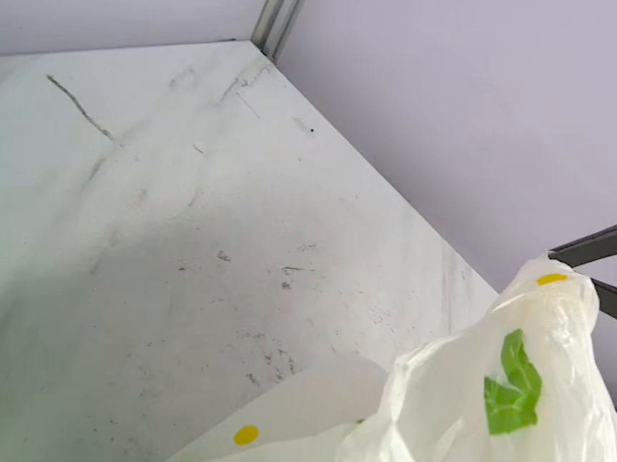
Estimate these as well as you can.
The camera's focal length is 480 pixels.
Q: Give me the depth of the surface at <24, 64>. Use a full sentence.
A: The surface at <24, 64> has a depth from the camera of 47.7 centimetres.
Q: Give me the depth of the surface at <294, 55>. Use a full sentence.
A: The surface at <294, 55> has a depth from the camera of 73.3 centimetres.
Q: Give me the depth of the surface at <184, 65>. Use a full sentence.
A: The surface at <184, 65> has a depth from the camera of 58.6 centimetres.
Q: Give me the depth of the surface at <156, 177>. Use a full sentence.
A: The surface at <156, 177> has a depth from the camera of 46.0 centimetres.
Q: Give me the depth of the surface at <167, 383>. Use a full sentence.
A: The surface at <167, 383> has a depth from the camera of 34.3 centimetres.
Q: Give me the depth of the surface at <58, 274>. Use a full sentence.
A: The surface at <58, 274> has a depth from the camera of 36.4 centimetres.
